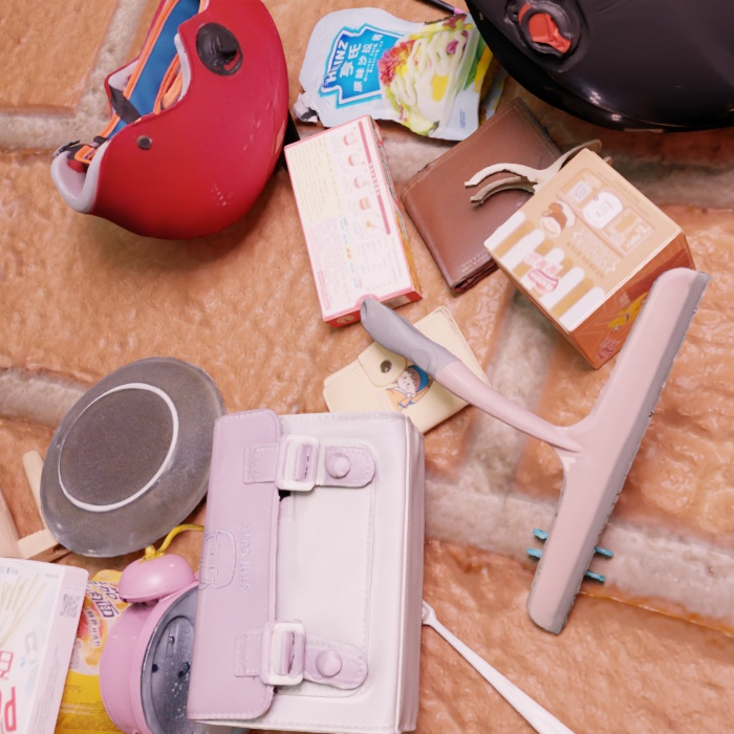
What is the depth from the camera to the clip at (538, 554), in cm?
62.5
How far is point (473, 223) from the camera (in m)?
0.71
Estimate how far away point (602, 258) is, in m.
0.61
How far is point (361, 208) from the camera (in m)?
0.74
